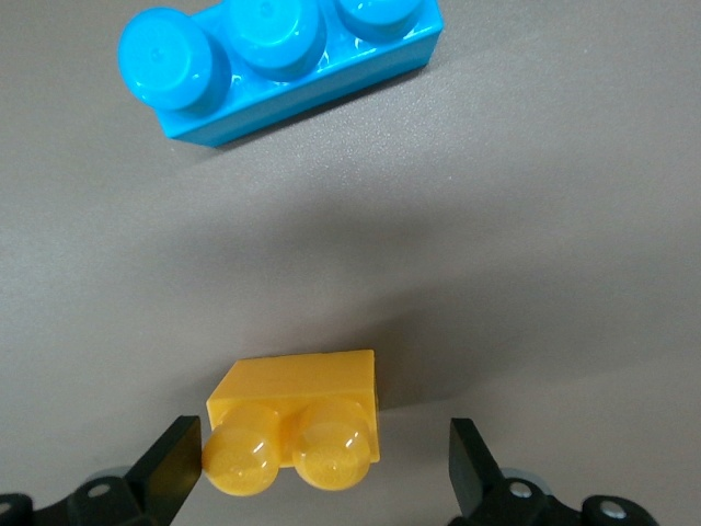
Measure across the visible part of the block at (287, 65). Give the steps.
Physical span ~ 9.8 cm
Edges: (126, 83), (433, 50)
Span in pixels = sqrt((433 - 126)**2 + (83 - 50)**2) = 309 px
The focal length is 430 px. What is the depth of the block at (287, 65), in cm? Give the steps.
Distance = focal length * physical span / span in pixels = 430 * 9.8 / 309 = 13.6 cm
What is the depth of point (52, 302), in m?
0.188
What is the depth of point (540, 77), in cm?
16.3
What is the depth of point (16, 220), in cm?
18.1
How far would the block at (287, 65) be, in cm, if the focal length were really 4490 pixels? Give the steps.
Distance = focal length * physical span / span in pixels = 4490 * 9.8 / 309 = 142.4 cm
